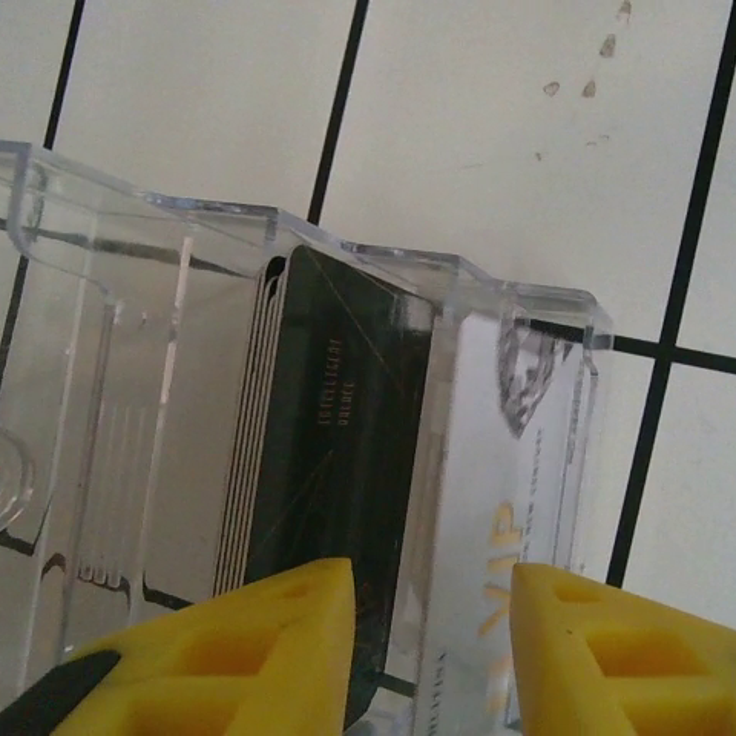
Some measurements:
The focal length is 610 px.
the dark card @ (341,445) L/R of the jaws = Left
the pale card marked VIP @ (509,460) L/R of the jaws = Right
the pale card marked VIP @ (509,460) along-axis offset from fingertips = 3 centimetres
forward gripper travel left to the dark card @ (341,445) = 2 centimetres
